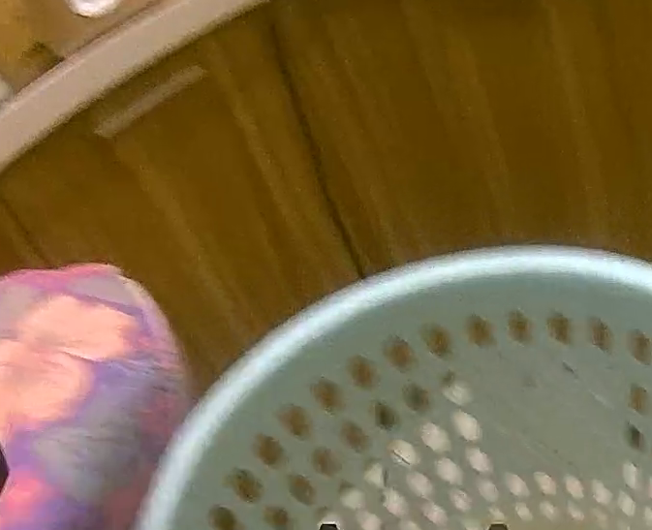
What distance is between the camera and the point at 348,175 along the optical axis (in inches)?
32.57

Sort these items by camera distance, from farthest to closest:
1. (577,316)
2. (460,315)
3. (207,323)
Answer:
1. (207,323)
2. (460,315)
3. (577,316)

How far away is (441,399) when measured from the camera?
0.31 m

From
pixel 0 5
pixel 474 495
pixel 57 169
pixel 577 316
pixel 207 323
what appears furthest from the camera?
pixel 0 5

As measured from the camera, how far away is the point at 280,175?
2.570 ft

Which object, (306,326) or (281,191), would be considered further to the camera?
(281,191)

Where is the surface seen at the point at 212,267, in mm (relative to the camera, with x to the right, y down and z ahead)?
(-145, 0, 759)

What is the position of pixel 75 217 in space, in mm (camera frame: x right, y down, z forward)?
(-286, -66, 642)

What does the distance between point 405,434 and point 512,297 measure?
9.9cm

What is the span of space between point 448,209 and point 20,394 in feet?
2.15

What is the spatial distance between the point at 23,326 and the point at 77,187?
364 mm

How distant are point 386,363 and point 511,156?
1.441 feet

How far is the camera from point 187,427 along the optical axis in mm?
258

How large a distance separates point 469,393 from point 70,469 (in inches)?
7.96

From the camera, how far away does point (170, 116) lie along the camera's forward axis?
0.68m

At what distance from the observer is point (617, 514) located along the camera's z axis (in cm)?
29.4

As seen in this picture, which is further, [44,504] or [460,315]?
[460,315]

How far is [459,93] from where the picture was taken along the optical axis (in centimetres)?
65.6

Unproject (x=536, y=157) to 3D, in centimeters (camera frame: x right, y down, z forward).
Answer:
(22.5, -12.6, 62.6)

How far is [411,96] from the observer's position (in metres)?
0.72

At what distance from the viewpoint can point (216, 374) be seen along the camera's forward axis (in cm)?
79.4

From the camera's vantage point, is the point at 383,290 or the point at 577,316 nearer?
the point at 577,316

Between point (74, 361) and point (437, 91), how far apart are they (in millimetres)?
549
